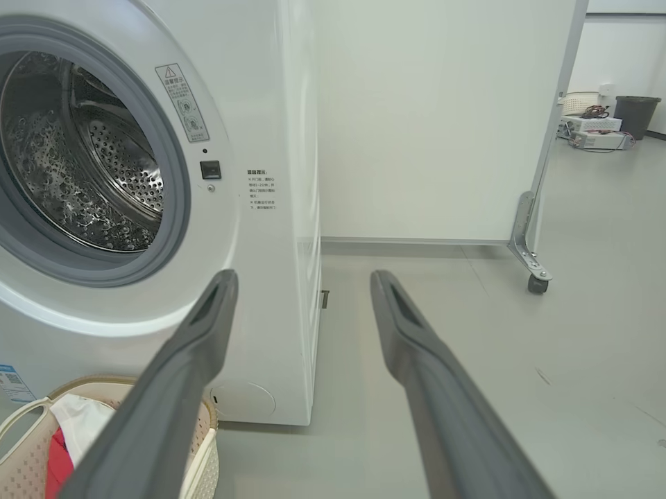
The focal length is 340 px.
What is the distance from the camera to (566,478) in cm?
52.3

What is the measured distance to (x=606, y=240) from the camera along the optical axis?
119.3 cm

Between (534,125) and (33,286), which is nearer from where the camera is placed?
(33,286)

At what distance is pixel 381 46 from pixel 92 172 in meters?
0.696

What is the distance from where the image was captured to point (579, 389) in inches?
26.30

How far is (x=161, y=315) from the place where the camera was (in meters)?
0.449

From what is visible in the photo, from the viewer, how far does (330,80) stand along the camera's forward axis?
82.2 cm

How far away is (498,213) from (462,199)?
4.27 inches

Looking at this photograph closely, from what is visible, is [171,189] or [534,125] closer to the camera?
[171,189]

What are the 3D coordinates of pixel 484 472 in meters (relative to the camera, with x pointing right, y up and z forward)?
(0.023, -0.035, 0.055)

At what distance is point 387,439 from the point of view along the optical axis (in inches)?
22.27

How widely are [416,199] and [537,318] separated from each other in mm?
407

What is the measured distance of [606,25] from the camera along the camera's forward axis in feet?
8.134

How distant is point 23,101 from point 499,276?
1.123m

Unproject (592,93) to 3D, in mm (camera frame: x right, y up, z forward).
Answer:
(1880, 1137, 2656)

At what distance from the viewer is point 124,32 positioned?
28.5 cm

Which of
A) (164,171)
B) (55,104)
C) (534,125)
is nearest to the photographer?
(164,171)
